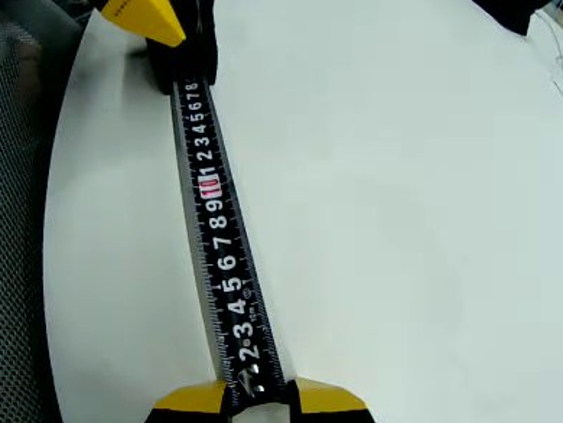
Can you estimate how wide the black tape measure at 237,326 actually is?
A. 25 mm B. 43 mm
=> A
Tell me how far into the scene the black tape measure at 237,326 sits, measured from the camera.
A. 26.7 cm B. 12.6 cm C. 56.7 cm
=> B
